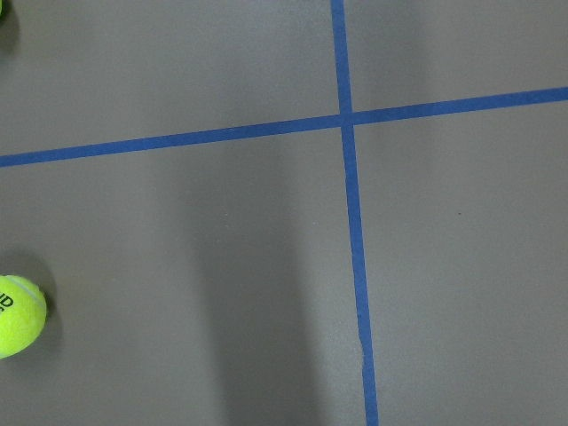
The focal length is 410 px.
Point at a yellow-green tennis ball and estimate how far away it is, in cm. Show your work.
Position in the image: (22, 301)
Edges: (23, 278), (23, 349)
Apparent size = 349 - 278 = 71 px
Actual size ≈ 5.9 cm
Distance = focal length * actual size / apparent size = 410 * 5.9 / 71 = 34.1 cm
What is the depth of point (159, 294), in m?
0.363
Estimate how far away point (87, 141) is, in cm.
36.2
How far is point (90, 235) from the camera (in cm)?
36.8
